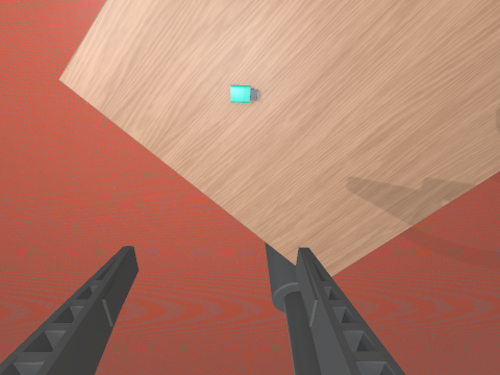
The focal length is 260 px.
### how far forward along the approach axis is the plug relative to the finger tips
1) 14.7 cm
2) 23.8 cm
2

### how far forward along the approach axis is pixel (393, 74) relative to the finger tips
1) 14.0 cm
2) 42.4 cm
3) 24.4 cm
3

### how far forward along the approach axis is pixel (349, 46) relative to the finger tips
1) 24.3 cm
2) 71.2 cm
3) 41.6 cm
1

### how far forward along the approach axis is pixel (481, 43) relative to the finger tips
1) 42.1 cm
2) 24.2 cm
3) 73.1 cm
2

